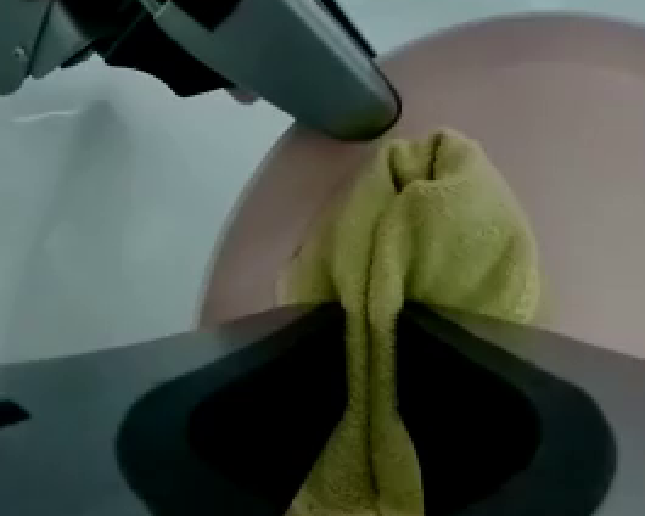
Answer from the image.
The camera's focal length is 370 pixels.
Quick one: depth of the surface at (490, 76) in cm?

Looks like 11.6 cm.

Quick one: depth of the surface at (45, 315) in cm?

Looks like 32.8 cm.

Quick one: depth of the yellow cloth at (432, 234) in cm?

Looks like 11.1 cm.

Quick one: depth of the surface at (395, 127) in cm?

Looks like 12.1 cm.

